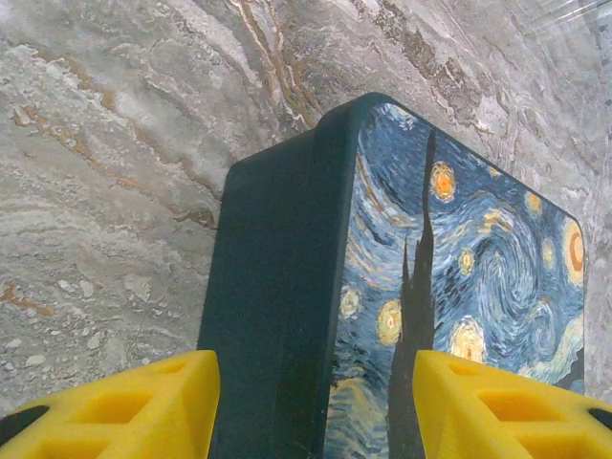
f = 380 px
How much distance separates the camera from the surface at (73, 282)?
Answer: 11.7cm
How far does the camera sit from the surface at (253, 195)?
Answer: 12.6cm
How far does the surface at (568, 336) lie from the point of view of this shot?
Answer: 17.4cm
Is the camera closer to the surface at (563, 346) than to the surface at (400, 293)?
Answer: no
the surface at (309, 228) further than 17cm from cam
Answer: no
How far away does the surface at (113, 261) sit from the point where this was shot?
Answer: 12.5cm
